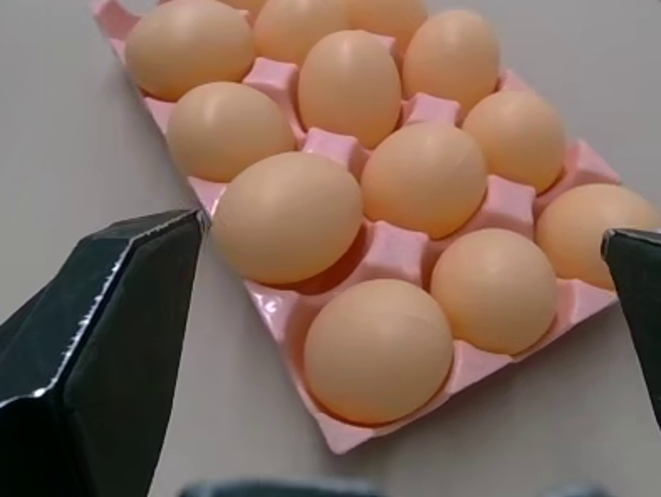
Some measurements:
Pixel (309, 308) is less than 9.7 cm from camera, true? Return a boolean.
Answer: false
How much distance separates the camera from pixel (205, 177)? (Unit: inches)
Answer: That's 8.9 in.
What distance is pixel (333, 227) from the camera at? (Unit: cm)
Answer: Somewhere near 20.1 cm.
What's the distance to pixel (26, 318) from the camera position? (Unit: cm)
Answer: Around 6.5 cm.
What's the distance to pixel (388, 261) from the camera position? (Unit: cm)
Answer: Roughly 20.9 cm from the viewpoint.
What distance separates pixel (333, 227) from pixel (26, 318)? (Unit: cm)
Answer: Close to 14.0 cm.
